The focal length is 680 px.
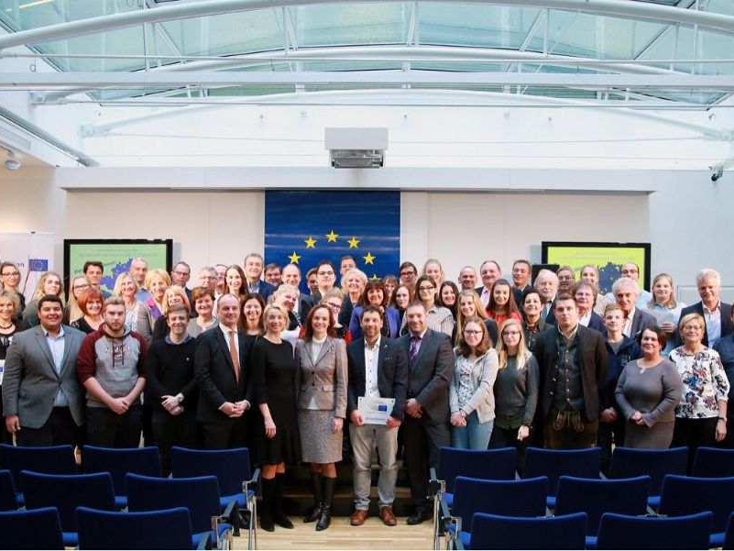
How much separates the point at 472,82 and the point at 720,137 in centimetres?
615

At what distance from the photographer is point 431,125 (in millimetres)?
11760

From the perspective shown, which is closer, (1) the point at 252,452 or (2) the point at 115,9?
(1) the point at 252,452

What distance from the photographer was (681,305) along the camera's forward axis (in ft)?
21.2

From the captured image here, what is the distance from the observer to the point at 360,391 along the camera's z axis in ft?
17.1

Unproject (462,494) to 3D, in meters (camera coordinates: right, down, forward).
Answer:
(0.52, 1.19, 3.67)

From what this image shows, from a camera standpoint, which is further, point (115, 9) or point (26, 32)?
point (115, 9)

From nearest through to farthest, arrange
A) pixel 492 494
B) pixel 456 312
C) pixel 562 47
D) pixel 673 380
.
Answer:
1. pixel 492 494
2. pixel 673 380
3. pixel 456 312
4. pixel 562 47

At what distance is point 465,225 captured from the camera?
379 inches

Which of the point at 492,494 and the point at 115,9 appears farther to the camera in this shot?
the point at 115,9

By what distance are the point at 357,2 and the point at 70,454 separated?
5310 mm

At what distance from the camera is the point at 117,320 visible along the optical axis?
493 cm

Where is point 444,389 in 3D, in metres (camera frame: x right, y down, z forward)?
(0.59, 0.86, 5.11)

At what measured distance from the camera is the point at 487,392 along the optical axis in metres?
5.01

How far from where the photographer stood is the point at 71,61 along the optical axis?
9.40m

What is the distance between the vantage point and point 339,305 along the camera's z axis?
5.75 meters

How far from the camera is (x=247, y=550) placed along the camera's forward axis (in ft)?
13.7

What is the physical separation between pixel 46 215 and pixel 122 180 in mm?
1428

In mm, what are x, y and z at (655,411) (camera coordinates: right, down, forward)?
(2072, 974, 4868)

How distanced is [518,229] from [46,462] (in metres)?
7.11

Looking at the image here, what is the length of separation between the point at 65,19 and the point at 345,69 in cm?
472

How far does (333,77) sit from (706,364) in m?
4.62

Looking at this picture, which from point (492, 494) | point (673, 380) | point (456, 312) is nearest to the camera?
point (492, 494)
